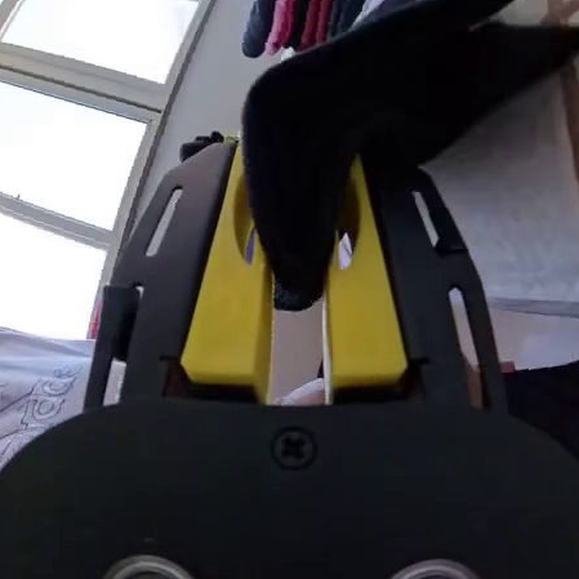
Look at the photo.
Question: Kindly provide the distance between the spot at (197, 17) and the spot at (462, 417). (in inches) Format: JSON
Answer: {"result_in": 83.4}

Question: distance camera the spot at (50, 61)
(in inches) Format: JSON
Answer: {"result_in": 58.0}

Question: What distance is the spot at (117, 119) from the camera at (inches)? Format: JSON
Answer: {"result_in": 63.7}

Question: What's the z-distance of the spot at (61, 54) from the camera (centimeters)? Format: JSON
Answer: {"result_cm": 148.7}

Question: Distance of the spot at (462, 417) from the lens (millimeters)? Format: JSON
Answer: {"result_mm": 56}

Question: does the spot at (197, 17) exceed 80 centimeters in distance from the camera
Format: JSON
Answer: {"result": true}

